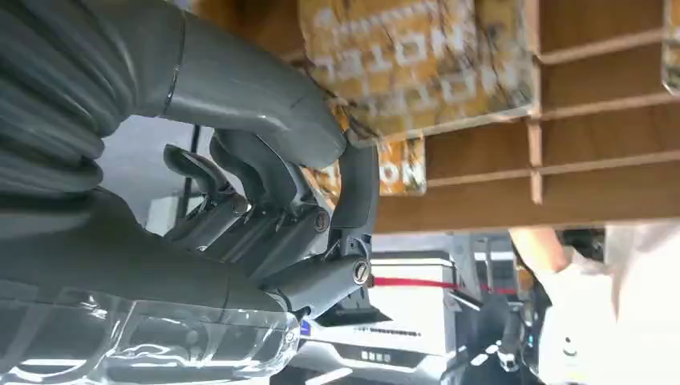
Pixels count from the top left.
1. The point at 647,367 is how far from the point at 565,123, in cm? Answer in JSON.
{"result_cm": 74}
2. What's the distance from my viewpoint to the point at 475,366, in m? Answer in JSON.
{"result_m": 5.10}
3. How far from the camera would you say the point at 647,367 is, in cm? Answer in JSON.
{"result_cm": 62}
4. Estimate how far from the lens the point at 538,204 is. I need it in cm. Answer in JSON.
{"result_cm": 16}
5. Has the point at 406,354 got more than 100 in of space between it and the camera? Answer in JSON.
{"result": true}
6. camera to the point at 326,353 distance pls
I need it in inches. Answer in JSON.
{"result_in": 215}
